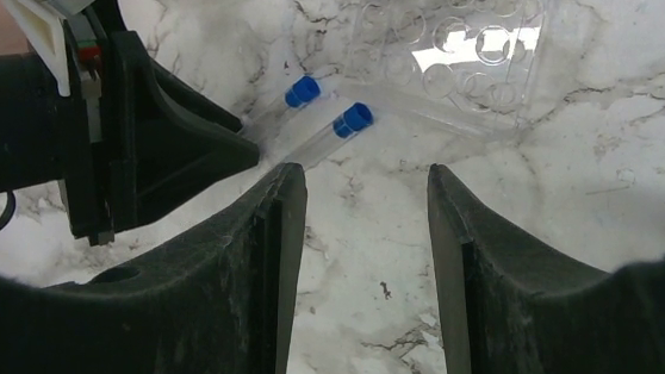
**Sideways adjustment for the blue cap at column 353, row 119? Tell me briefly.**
1.0 centimetres to the left or so.

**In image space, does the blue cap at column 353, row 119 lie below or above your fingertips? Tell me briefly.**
In the 2D image, the blue cap at column 353, row 119 is above the fingertips.

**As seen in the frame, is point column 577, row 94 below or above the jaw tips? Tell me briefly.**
In the frame, point column 577, row 94 is above the jaw tips.

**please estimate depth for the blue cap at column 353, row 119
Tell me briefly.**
It's roughly 26.3 centimetres from the lens.

